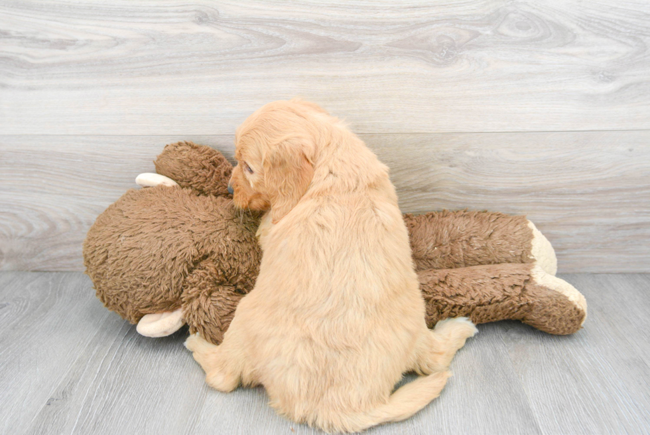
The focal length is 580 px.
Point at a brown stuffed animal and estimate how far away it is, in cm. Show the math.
Pixel: (223, 258)
Edge pixels: (87, 238), (585, 301)
Size in pixels = sqrt((585 - 87)**2 + (301 - 238)**2) = 502 px
Real size ~ 52.0 cm
Distance from the camera = focal length * real size / size in pixels = 580 * 52.0 / 502 = 60.1 cm
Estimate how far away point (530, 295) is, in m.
0.594
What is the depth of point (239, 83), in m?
0.629
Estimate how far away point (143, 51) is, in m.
0.625
